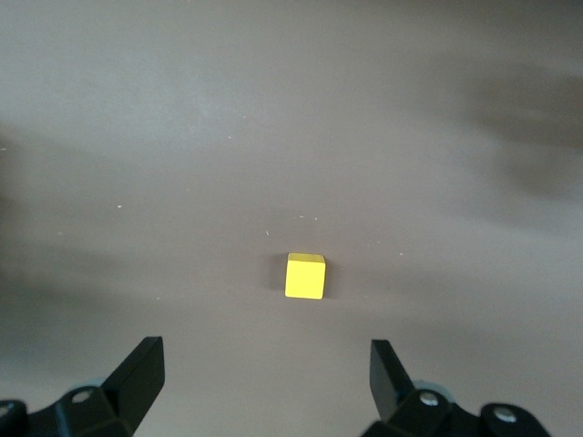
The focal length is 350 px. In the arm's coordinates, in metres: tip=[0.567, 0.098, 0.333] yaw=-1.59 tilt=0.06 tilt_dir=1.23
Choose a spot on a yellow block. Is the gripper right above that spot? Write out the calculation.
Yellow block: at (305, 277)
Where the gripper would land: (298, 238)
Offset right in the image: about 0.011 m
Offset up in the image: about -0.044 m
Image right, in the arm's axes = (cos(yaw), sin(yaw)) = (cos(-1.59), sin(-1.59)) = (-0.019, -1.000)
Image up, in the arm's axes = (-sin(yaw), cos(yaw)) = (1.000, -0.019)
Move = offset right * image right + offset up * image up = 0.011 * (-0.019, -1.000) + (-0.044) * (1.000, -0.019) = (-0.044, -0.010) m
Goal = tip + move = (0.567, 0.098) + (-0.044, -0.010) = (0.523, 0.088) m
Length of the move = sqrt((-0.044)^2 + (-0.010)^2) = 0.045 m
Lined up (within 0.02 m)? 0.045 >= 0.02, so no
